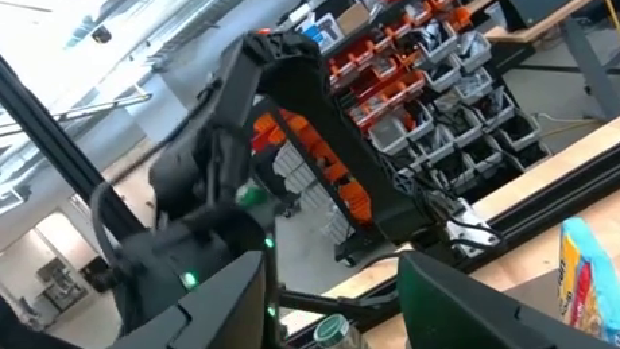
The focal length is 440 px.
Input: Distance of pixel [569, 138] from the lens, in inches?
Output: 101.7 in, roughly.
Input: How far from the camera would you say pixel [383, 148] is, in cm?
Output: Maybe 224.1 cm.
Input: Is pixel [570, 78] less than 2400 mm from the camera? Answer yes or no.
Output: No.
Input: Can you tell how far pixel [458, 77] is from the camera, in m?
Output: Depth: 2.105 m.
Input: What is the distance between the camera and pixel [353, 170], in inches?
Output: 23.2 in, roughly.
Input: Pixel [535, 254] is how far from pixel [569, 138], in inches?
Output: Straight line: 92.3 in.
